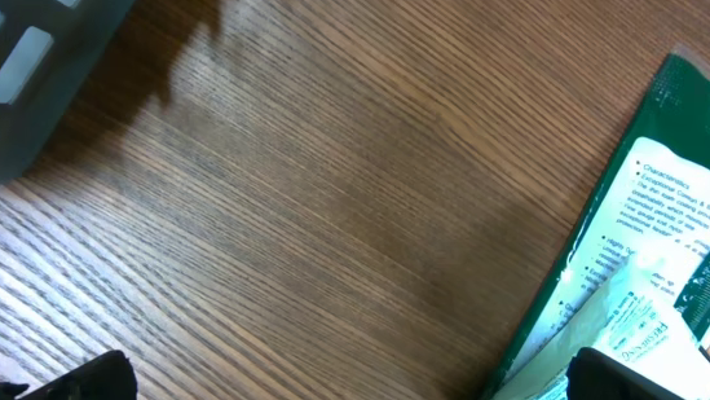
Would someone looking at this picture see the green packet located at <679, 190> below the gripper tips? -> no
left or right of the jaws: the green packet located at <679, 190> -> right
